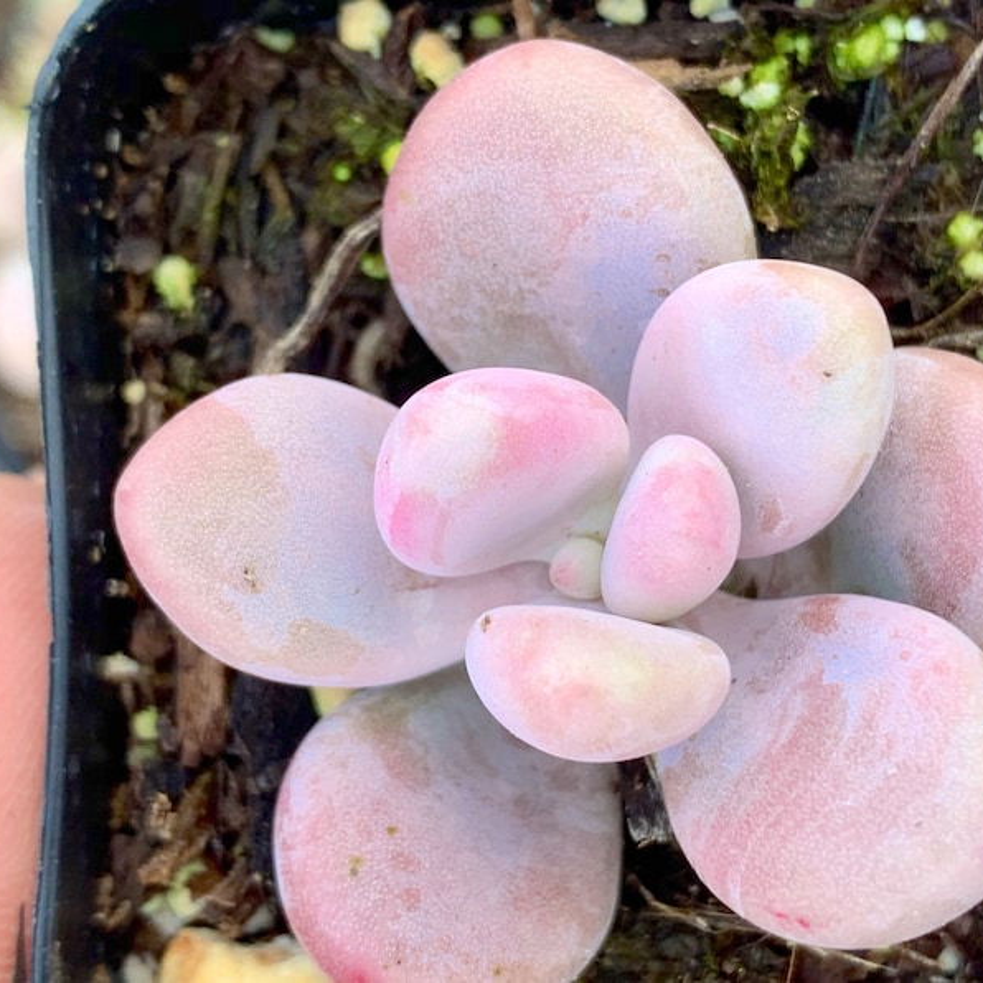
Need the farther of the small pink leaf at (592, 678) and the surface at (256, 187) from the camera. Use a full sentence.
Out of the small pink leaf at (592, 678) and the surface at (256, 187), the one further from the camera is the surface at (256, 187).
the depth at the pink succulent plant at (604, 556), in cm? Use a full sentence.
From where the picture was taken, the pink succulent plant at (604, 556) is about 7.7 centimeters away.
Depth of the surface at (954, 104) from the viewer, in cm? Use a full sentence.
The photo places the surface at (954, 104) at a depth of 9.7 centimeters.
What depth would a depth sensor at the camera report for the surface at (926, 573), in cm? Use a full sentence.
Measured from the camera, the surface at (926, 573) is 8.2 centimeters away.
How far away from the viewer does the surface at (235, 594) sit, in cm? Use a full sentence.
From the viewpoint of this photo, the surface at (235, 594) is 8.0 centimeters away.
